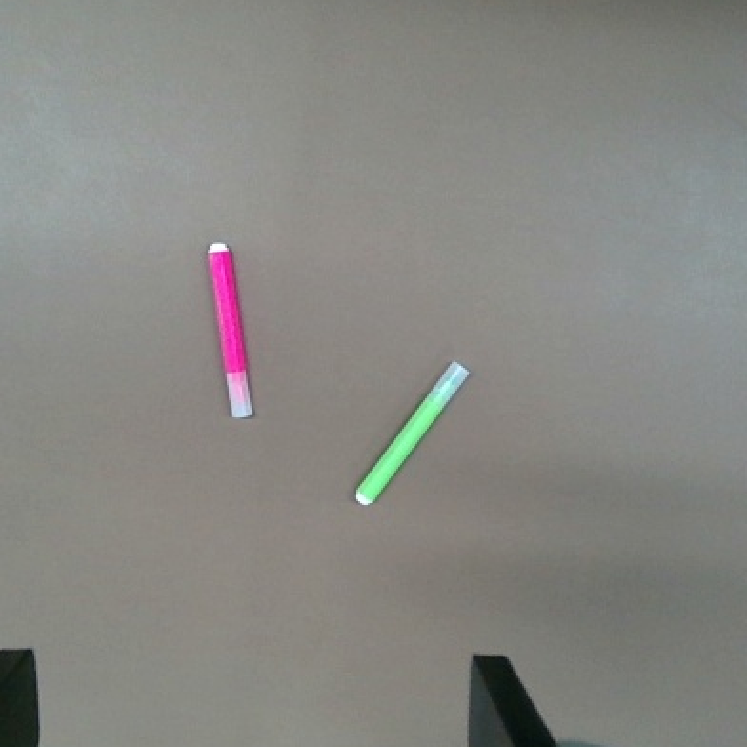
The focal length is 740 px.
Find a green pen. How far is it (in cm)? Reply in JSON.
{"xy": [412, 435], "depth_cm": 56.9}
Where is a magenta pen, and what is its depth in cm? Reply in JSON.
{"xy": [231, 330], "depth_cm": 56.0}
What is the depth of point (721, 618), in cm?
59.7
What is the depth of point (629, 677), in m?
0.607
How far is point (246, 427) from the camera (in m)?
0.581
